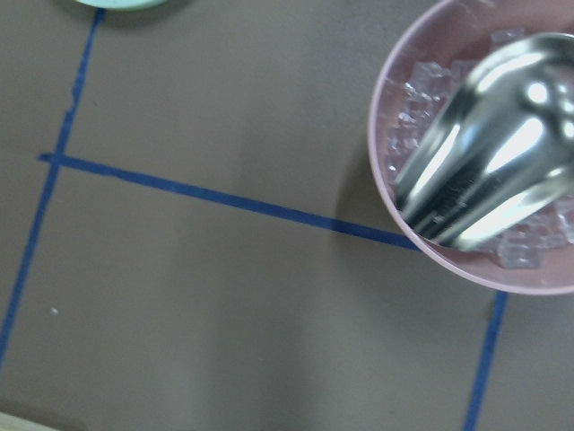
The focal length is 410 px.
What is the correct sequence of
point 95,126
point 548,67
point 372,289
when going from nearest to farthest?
point 548,67 → point 372,289 → point 95,126

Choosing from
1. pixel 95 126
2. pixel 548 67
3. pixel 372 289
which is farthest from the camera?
pixel 95 126

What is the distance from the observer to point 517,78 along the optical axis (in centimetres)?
26.7

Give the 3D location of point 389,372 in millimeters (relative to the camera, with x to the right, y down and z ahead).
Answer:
(84, 131, 343)

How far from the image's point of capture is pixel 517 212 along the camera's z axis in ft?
0.89

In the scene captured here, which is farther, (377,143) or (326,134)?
(326,134)

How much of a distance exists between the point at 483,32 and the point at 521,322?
23.0 centimetres

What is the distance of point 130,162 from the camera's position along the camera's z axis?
36.9 centimetres

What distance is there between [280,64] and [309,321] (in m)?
0.23

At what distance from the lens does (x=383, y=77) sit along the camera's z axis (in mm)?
264

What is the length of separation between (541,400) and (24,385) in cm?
43.8

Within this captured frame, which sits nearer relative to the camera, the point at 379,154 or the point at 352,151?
the point at 379,154

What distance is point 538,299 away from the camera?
1.111 feet

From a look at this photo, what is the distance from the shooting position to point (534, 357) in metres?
0.34

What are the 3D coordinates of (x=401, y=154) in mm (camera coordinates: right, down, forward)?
(83, -43, 304)

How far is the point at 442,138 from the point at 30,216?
1.152ft

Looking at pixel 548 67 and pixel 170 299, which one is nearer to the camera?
pixel 548 67

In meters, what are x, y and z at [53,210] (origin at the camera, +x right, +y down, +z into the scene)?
(-0.210, -0.003, 0.371)

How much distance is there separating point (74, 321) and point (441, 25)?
38.0 centimetres

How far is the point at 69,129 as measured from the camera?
1.228ft

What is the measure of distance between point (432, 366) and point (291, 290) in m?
0.13

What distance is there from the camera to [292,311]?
13.85 inches

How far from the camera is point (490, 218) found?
0.28 m
